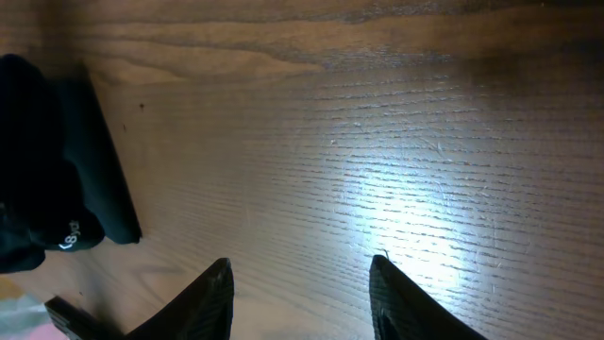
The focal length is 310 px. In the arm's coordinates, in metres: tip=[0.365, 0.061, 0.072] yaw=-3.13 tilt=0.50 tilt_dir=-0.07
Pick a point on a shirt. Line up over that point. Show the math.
Shirt: pixel (90, 170)
Where the gripper would land: (376, 181)
Error right in the picture ≈ -0.259 m
Error up in the picture ≈ -0.040 m (measured parallel to the ground, though from here the point appears above the landing spot)
Picture right, in the arm's axes = (cos(yaw), sin(yaw)) = (cos(-3.13), sin(-3.13)) = (-1.000, -0.012)
Picture up, in the arm's axes = (-sin(yaw), cos(yaw)) = (0.012, -1.000)
Move = error right * picture right + error up * picture up = -0.259 * (-1.000, -0.012) + (-0.040) * (0.012, -1.000) = (0.259, 0.043) m
Goal = tip + move = (0.365, 0.061) + (0.259, 0.043) = (0.624, 0.104) m
Length of the move = sqrt(0.259^2 + 0.043^2) = 0.263 m
Lined up to begin with (within 0.02 m)? 0.263 >= 0.02, so no
